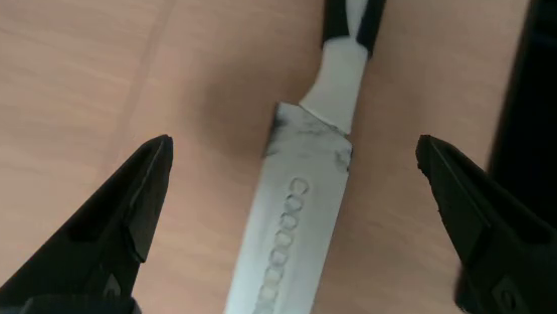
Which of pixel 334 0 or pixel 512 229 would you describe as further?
pixel 334 0

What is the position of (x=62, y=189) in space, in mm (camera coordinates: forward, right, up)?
(169, -113, -17)

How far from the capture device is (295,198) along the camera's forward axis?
0.509 feet

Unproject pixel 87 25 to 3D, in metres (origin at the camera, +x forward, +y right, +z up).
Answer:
(0.179, -0.107, 0.074)

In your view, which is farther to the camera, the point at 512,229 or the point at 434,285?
the point at 434,285

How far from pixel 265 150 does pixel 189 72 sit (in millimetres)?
60

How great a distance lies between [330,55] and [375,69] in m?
0.027

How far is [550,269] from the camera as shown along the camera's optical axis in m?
0.069

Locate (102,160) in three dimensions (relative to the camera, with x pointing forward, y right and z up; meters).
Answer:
(0.171, -0.093, -0.002)

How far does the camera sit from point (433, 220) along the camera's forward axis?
0.168m

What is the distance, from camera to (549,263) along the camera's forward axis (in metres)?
0.071

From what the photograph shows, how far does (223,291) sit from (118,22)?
15.6 cm

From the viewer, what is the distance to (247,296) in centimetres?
15.2

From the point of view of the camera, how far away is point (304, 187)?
0.512ft

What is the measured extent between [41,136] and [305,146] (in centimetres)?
14.1

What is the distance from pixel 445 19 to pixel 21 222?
0.824ft

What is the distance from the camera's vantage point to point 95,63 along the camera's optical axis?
177 mm

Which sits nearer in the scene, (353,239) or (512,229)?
(512,229)

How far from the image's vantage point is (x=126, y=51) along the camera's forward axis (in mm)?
178

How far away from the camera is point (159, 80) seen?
0.578 feet

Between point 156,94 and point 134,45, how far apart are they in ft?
0.101
